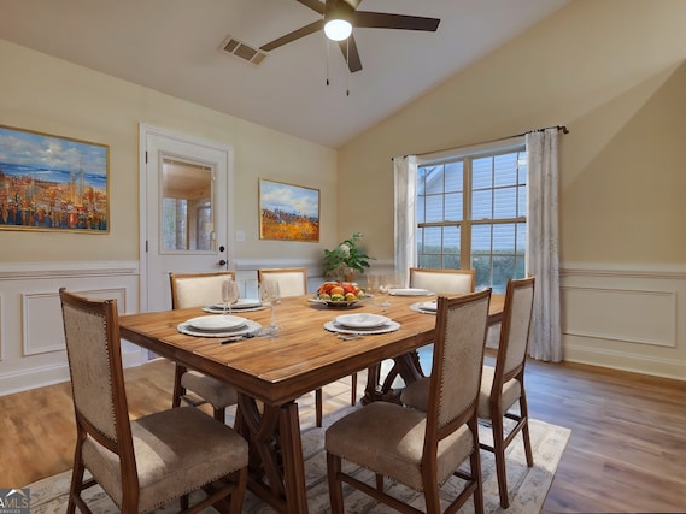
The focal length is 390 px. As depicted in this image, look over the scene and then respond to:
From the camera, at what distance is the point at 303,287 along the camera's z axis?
2.87 m

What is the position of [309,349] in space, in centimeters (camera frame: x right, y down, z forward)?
(-11, 31, 127)

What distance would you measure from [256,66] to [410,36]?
1.40m

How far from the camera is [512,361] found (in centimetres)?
171

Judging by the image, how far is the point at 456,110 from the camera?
4209 mm

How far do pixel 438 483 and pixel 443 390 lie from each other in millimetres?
291

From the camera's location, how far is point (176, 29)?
113 inches

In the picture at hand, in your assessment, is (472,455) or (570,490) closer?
(472,455)

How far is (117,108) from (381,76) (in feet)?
8.09

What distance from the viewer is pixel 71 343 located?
126 cm

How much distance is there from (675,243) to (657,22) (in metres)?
1.78

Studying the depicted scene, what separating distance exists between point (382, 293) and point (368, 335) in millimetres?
936

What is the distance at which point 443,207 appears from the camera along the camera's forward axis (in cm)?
449

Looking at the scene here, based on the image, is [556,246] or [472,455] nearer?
[472,455]

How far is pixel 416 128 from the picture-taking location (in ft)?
14.8

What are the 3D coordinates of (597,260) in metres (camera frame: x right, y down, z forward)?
(2.23, 0.03, 3.41)

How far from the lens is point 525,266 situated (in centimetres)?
382

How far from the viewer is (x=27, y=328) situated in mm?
2832

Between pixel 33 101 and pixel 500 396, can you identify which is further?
pixel 33 101

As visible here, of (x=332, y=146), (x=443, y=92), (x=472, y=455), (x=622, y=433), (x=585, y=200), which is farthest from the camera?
(x=332, y=146)

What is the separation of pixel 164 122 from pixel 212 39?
92 cm

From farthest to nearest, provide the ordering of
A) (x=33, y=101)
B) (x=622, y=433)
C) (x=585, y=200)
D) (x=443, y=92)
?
(x=443, y=92) → (x=585, y=200) → (x=33, y=101) → (x=622, y=433)

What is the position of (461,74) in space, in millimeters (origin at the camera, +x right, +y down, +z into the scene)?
(1264, -1962, 4155)
